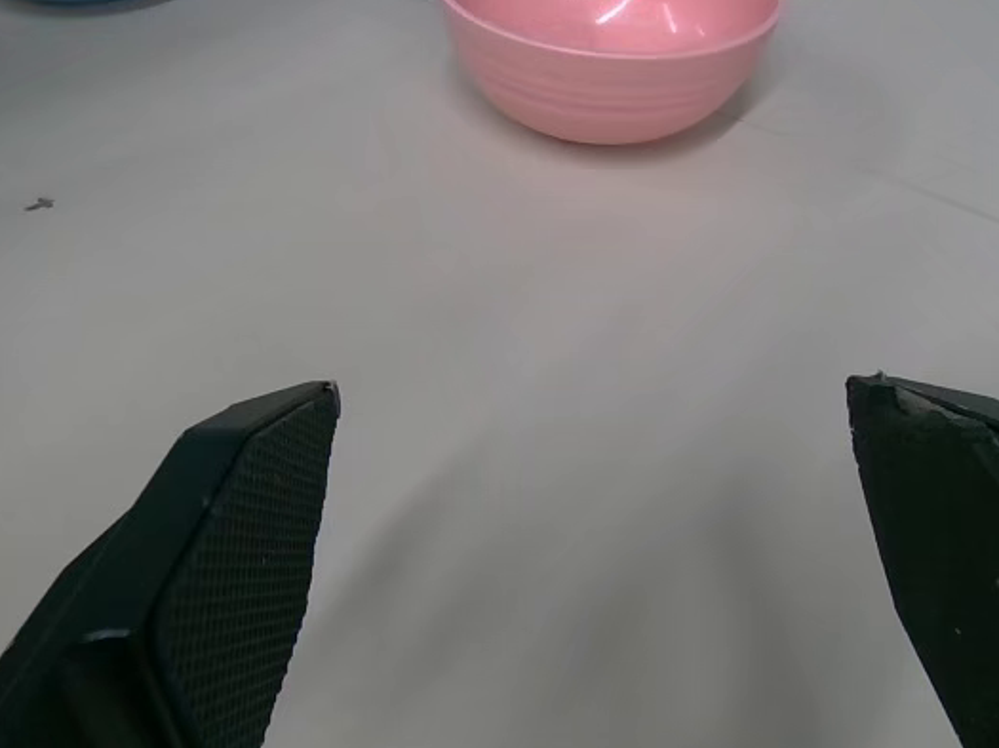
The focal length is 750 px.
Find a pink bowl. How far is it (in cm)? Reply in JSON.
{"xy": [606, 19], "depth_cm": 33.4}
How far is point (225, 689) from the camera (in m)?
0.07
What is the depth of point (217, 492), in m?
0.07
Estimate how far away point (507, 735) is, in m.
0.16
